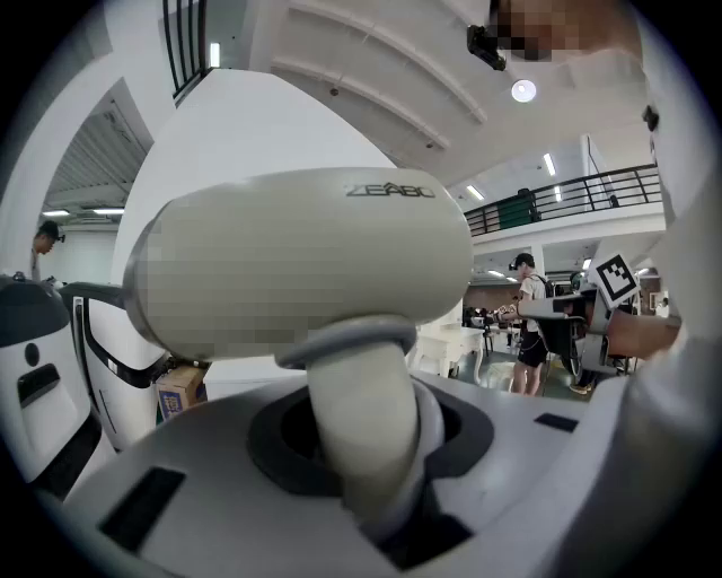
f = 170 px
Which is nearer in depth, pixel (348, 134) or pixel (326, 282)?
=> pixel (326, 282)
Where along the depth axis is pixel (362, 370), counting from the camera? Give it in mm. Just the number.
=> 64
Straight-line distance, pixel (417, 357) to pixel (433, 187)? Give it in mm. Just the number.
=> 1958
